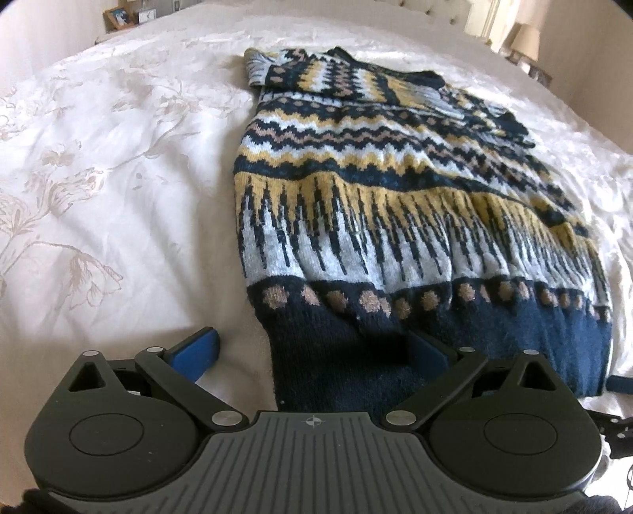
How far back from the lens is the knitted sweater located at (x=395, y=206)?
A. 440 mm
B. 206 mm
B
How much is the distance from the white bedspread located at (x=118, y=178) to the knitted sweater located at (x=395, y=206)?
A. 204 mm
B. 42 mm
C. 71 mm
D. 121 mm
A
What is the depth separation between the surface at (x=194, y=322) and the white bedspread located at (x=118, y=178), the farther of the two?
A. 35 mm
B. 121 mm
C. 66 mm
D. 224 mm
A
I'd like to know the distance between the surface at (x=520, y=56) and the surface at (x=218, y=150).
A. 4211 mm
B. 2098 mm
B
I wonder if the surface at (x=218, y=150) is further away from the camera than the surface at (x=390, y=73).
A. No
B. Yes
A
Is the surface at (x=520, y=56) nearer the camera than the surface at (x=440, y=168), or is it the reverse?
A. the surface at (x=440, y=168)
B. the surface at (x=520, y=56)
A
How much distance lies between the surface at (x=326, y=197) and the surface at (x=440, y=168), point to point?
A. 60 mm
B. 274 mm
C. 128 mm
C
